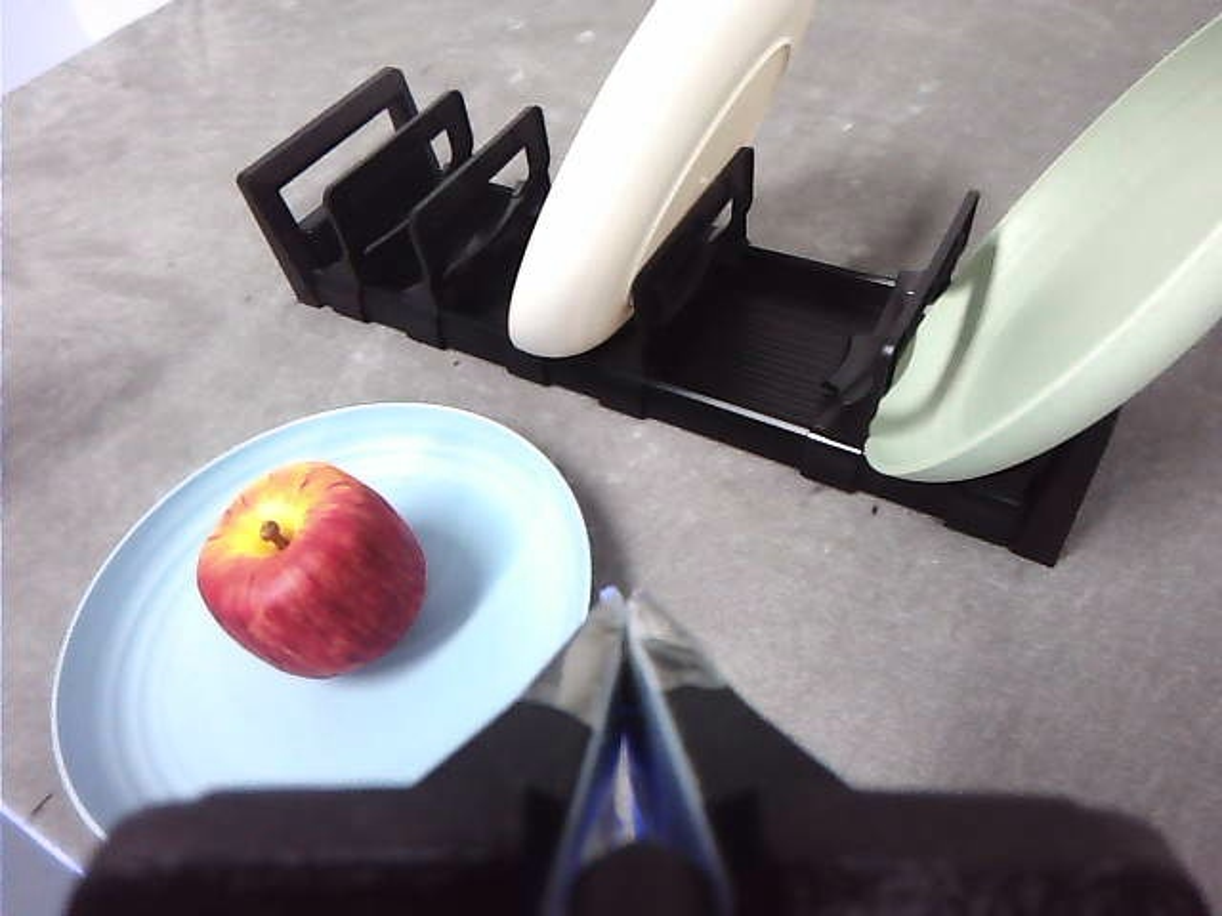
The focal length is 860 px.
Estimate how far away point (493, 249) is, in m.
0.467
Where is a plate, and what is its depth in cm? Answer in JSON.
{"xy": [487, 554], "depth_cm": 35.6}
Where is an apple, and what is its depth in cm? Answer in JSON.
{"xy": [310, 565], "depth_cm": 27.9}
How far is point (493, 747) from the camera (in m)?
0.086
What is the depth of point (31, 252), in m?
0.550
